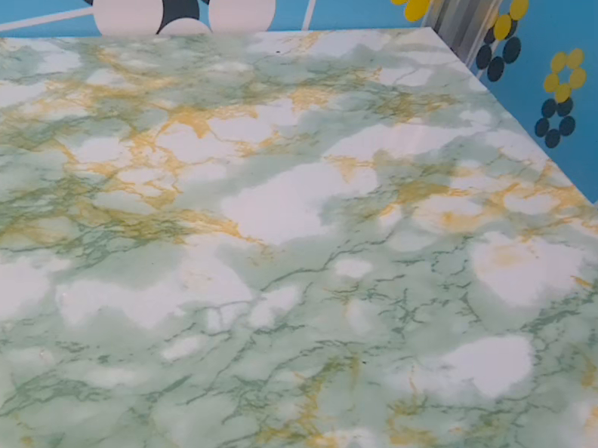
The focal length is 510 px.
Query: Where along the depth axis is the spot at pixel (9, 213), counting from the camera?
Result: 22.3 cm
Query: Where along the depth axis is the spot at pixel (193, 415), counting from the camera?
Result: 17.5 cm
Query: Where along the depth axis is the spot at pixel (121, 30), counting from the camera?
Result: 40.5 cm
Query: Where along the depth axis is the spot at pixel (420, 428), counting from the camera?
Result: 19.5 cm
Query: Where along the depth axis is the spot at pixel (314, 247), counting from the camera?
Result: 25.0 cm
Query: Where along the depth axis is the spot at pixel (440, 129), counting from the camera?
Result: 34.5 cm
